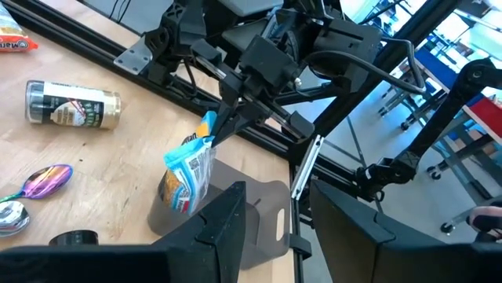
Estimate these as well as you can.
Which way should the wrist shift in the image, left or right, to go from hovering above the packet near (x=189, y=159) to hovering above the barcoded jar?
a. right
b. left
b
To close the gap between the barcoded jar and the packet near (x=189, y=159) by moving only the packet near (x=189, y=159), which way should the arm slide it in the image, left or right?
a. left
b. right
a
